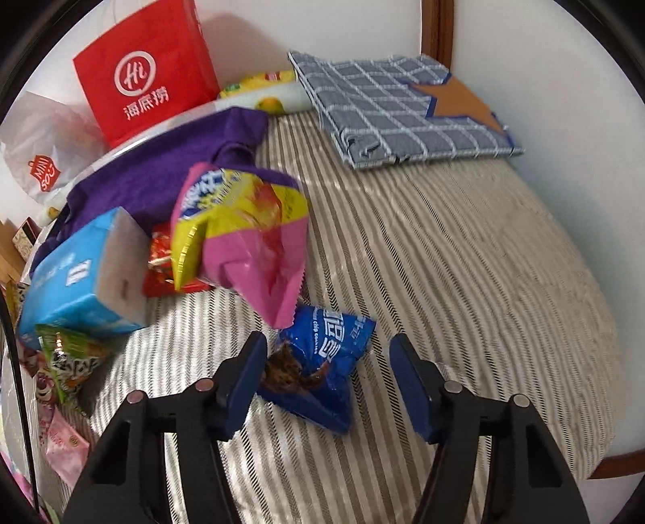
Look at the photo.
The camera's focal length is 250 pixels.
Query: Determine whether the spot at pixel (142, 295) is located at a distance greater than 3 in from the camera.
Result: yes
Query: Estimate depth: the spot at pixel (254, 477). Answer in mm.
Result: I'd say 93 mm.
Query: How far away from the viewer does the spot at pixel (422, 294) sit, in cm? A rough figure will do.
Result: Its depth is about 15 cm.
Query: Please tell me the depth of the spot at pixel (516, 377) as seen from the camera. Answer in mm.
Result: Approximately 110 mm.
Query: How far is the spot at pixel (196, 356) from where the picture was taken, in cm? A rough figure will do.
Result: Approximately 13 cm.
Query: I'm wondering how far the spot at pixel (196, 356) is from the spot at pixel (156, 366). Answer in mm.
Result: Looks like 33 mm.
